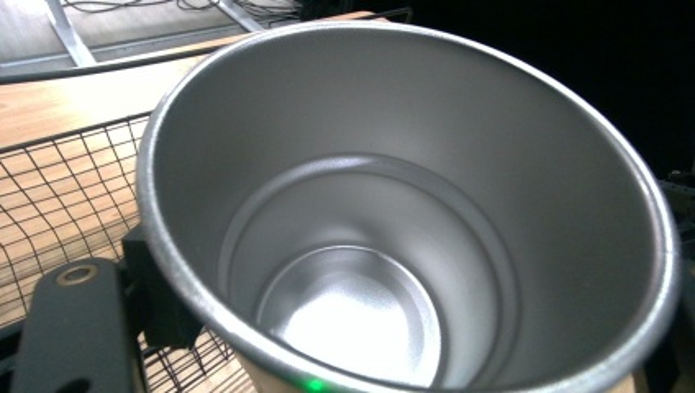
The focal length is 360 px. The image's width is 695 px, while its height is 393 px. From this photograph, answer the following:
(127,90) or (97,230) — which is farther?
(127,90)

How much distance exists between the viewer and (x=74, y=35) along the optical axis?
1.37 meters

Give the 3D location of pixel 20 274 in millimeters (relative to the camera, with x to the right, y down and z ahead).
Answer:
(-207, 49, 223)

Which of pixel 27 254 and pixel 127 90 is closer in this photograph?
pixel 27 254

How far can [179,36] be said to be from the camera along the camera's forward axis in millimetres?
1508

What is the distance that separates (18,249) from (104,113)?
0.15 m

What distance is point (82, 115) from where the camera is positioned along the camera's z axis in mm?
327

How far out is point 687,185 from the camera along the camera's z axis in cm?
29.9

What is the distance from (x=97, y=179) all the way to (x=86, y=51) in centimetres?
138.1

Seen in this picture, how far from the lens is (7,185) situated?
265 mm

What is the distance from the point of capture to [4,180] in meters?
0.27

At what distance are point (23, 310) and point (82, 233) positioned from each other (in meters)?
0.06

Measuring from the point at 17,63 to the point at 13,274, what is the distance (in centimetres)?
145.4

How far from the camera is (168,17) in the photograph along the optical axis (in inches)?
62.49

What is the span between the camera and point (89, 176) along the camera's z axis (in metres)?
0.28

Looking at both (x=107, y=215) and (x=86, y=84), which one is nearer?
(x=107, y=215)

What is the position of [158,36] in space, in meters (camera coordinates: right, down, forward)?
(-0.792, -0.669, 1.475)

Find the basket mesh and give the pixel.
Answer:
[58, 189]
